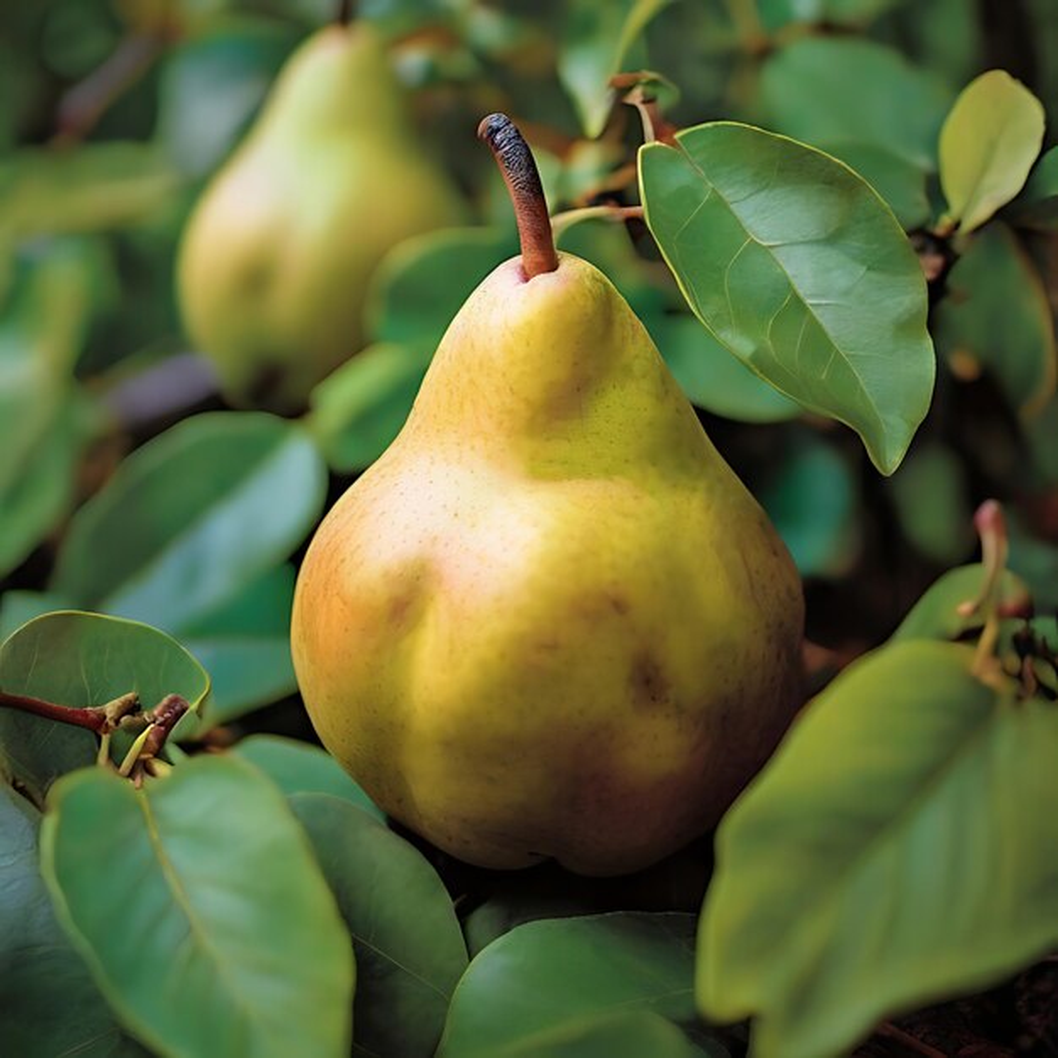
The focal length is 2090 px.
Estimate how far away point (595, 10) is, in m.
0.456
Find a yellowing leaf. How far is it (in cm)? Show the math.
Pixel: (987, 146)
Opposite edges: (962, 230), (1009, 75)
Size in pixels = sqrt((1009 - 962)^2 + (230 - 75)^2) = 162 px
True size: about 2.7 cm
Depth = focal length * true size / size in pixels = 2090 * 2.7 / 162 = 34.8 cm
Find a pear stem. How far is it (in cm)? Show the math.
Pixel: (523, 193)
Opposite edges: (497, 114), (546, 271)
Size in pixels = sqrt((546 - 497)^2 + (271 - 114)^2) = 164 px
True size: about 2.6 cm
Depth = focal length * true size / size in pixels = 2090 * 2.6 / 164 = 33.1 cm
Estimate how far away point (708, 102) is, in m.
0.504
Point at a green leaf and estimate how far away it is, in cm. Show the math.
Pixel: (798, 274)
Opposite edges: (680, 136), (920, 419)
Size in pixels = sqrt((920 - 680)^2 + (419 - 136)^2) = 371 px
True size: about 5.7 cm
Depth = focal length * true size / size in pixels = 2090 * 5.7 / 371 = 32.1 cm
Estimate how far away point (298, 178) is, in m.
0.505
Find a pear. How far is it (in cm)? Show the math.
Pixel: (550, 588)
Opposite edges: (509, 122), (570, 866)
Size in pixels = sqrt((570 - 509)^2 + (866 - 122)^2) = 746 px
True size: about 11.5 cm
Depth = focal length * true size / size in pixels = 2090 * 11.5 / 746 = 32.2 cm
